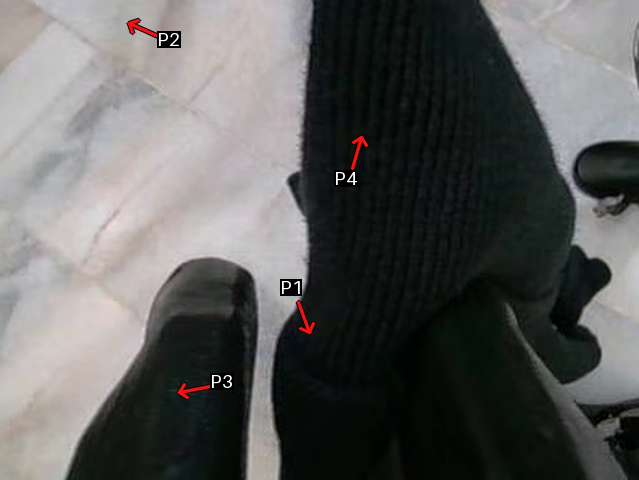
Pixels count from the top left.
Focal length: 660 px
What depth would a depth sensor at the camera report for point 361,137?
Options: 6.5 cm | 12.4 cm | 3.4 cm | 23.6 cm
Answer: 6.5 cm
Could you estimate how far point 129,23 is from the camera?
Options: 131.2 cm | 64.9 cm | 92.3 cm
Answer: 92.3 cm
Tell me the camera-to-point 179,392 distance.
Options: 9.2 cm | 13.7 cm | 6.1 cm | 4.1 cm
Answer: 6.1 cm
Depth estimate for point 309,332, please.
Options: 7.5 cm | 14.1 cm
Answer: 7.5 cm
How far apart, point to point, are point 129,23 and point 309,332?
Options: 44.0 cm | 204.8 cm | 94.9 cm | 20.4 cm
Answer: 94.9 cm
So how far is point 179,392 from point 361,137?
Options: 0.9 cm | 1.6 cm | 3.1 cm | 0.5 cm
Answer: 3.1 cm
